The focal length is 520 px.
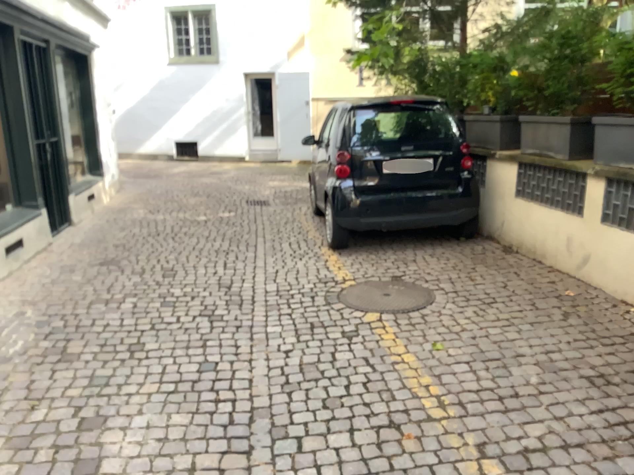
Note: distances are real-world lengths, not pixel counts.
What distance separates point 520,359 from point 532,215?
86.3 inches

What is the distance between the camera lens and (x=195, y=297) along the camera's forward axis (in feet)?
12.9

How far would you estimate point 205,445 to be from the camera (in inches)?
87.0

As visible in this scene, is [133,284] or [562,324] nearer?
[562,324]

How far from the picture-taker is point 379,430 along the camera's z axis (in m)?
2.29

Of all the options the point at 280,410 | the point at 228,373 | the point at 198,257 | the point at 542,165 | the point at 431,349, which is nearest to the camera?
the point at 280,410

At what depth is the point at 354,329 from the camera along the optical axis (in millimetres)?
3346

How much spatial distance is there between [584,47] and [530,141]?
87 cm

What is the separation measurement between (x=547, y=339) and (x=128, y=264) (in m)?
3.48

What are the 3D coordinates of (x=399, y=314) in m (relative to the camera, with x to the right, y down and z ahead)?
(0.60, 0.52, 3.55)

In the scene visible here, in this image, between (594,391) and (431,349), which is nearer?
(594,391)

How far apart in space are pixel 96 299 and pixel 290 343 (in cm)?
161

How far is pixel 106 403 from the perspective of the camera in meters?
2.50

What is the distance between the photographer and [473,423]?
2.31 metres

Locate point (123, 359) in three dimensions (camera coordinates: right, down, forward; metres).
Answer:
(-1.07, 0.69, 2.95)

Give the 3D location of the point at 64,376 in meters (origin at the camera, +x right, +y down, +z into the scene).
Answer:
(-1.31, 0.73, 2.74)

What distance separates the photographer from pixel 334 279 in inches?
170

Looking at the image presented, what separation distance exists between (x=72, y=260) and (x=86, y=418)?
2.82 metres

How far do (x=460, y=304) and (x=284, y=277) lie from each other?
4.87 ft

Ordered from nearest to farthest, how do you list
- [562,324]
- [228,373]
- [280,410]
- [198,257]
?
[280,410], [228,373], [562,324], [198,257]

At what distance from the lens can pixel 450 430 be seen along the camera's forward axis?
2264 mm

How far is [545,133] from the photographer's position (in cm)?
455

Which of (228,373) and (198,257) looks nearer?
(228,373)
